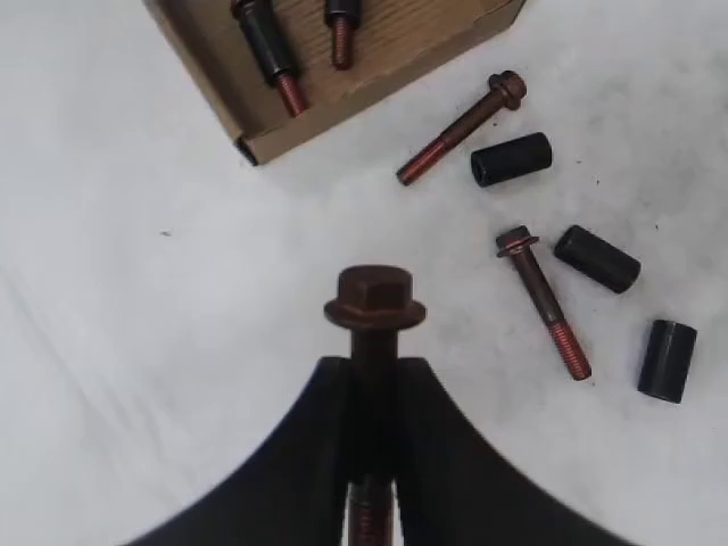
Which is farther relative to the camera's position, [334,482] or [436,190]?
[436,190]

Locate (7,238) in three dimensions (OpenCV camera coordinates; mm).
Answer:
(-167, -5, 265)

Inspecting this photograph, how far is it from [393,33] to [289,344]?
0.521ft

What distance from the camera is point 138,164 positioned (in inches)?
10.61

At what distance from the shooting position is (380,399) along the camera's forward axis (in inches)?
4.17

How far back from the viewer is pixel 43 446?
25.3cm

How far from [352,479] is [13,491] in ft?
0.709

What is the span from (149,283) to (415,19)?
181 millimetres

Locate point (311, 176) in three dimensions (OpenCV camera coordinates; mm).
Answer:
(-26, -35, 270)

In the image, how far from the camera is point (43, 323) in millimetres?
260

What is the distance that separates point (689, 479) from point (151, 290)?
0.850 ft

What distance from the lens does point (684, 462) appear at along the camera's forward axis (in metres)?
0.256

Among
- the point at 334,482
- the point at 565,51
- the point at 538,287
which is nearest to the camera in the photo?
the point at 334,482

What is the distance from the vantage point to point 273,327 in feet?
0.856

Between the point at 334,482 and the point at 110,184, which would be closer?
the point at 334,482

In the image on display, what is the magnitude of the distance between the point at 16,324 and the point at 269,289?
0.380ft

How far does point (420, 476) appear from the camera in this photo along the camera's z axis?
78 mm

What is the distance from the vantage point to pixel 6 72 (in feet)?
0.898

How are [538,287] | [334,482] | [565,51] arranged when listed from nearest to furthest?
[334,482]
[538,287]
[565,51]

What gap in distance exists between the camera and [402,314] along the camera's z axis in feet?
0.337

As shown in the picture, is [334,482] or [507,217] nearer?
[334,482]

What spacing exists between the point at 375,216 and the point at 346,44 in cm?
8.3

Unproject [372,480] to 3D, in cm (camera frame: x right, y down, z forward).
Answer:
(0.1, 4.6, 11.1)
